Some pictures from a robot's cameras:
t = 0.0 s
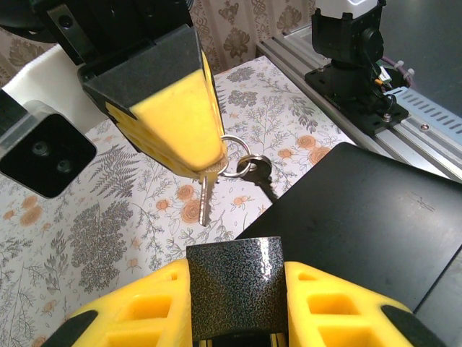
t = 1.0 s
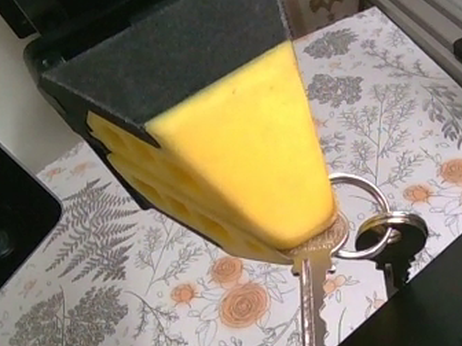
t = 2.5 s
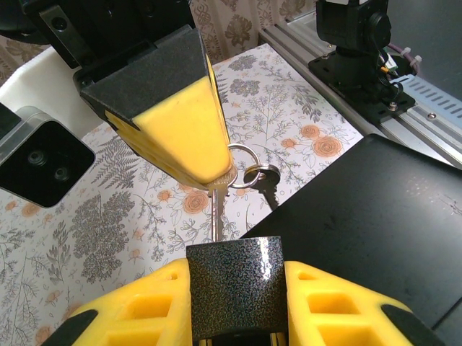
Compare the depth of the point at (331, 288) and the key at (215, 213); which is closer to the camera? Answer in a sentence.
In this photo, of the point at (331, 288) and the key at (215, 213), the one closer to the camera is the point at (331, 288).

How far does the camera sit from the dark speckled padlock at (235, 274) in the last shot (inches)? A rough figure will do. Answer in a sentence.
From where the picture was taken, the dark speckled padlock at (235, 274) in the last shot is about 3 inches away.

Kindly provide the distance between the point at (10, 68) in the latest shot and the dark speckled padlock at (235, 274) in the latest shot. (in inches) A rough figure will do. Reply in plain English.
Straight-line distance, the point at (10, 68) in the latest shot to the dark speckled padlock at (235, 274) in the latest shot: 28 inches.

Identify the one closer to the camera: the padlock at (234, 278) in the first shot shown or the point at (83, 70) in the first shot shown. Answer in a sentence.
In the comparison between the padlock at (234, 278) in the first shot shown and the point at (83, 70) in the first shot shown, the closer to the camera is the padlock at (234, 278) in the first shot shown.

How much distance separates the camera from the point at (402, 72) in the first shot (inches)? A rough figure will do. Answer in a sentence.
Looking through the camera, the point at (402, 72) in the first shot is about 19 inches away.

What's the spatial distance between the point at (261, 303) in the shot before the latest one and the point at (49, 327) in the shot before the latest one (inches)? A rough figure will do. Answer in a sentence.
In the real scene, the point at (261, 303) in the shot before the latest one and the point at (49, 327) in the shot before the latest one are separated by 7 inches, point to point.

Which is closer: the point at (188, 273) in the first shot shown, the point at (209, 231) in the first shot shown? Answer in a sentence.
Looking at the point at (188, 273) in the first shot shown and the point at (209, 231) in the first shot shown, what sits nearer the lens is the point at (188, 273) in the first shot shown.

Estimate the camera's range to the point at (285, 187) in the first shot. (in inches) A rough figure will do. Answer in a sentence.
The image puts the point at (285, 187) in the first shot at a depth of 15 inches.

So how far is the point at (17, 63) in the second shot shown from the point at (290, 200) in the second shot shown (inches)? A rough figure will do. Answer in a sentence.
The distance separating the point at (17, 63) in the second shot shown and the point at (290, 200) in the second shot shown is roughly 4 inches.

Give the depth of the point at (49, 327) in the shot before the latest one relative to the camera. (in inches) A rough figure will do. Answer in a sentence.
From where the picture was taken, the point at (49, 327) in the shot before the latest one is about 18 inches away.

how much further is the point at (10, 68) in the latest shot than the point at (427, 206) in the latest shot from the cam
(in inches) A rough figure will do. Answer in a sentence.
From the camera, the point at (10, 68) in the latest shot is more distant than the point at (427, 206) in the latest shot by 18 inches.

